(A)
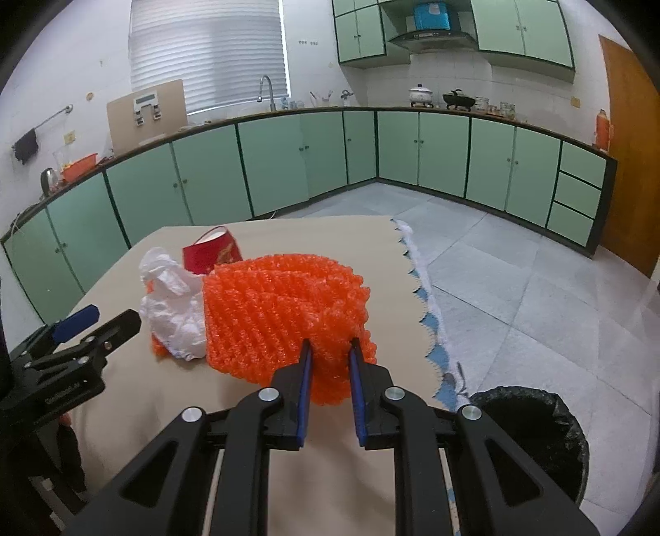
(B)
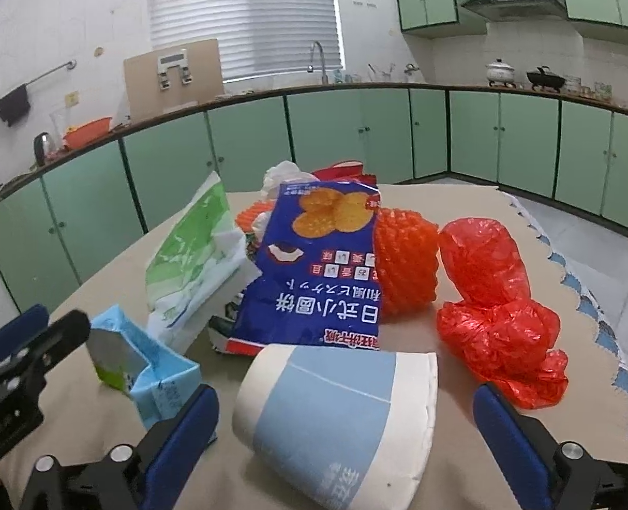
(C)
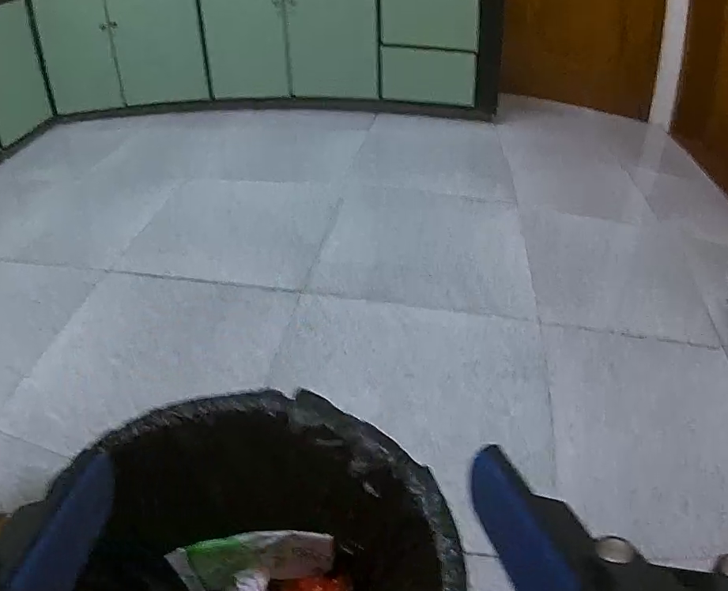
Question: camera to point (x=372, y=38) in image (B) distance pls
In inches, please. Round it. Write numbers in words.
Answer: eighty-nine inches

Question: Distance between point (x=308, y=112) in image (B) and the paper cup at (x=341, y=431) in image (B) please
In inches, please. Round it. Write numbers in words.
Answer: seventy-one inches

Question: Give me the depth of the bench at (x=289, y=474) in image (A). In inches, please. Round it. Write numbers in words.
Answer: five inches

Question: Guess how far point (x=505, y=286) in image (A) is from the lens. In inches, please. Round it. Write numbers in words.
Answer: forty inches

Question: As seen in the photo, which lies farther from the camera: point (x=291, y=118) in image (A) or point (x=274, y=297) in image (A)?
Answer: point (x=291, y=118) in image (A)

